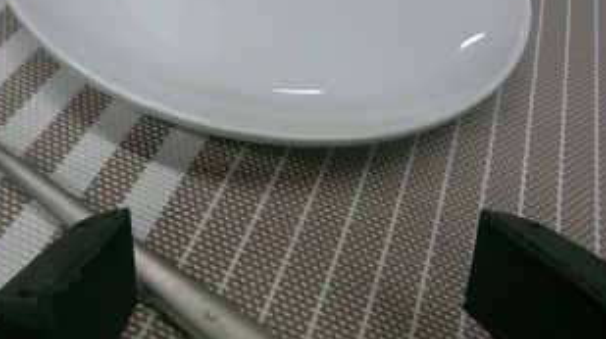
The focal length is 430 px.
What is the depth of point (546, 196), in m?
0.142
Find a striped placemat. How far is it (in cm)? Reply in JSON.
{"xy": [326, 234], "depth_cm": 12.4}
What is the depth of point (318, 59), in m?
0.153
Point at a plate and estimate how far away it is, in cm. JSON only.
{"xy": [277, 55], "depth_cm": 15.2}
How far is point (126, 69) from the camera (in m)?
0.131
